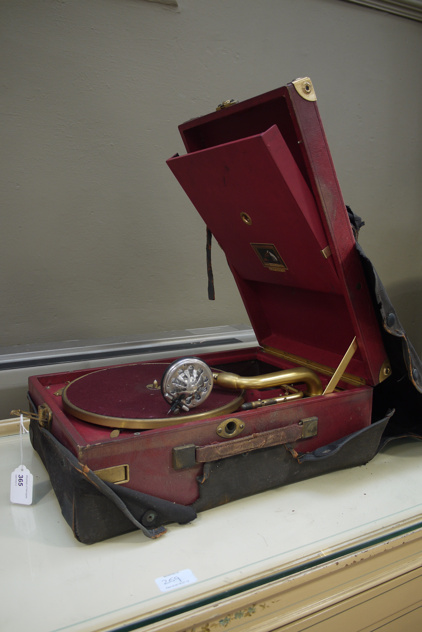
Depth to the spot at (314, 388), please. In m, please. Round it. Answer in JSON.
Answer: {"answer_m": 0.79}
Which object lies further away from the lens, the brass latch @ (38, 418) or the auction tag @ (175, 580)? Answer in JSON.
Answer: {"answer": "brass latch"}
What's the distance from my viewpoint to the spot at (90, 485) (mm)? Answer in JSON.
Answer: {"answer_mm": 603}
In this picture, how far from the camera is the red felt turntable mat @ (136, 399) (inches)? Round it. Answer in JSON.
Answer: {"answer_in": 29}
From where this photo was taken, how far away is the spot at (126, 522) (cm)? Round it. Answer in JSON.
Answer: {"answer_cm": 64}
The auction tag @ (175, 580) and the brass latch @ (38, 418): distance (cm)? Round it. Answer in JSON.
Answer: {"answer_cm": 27}
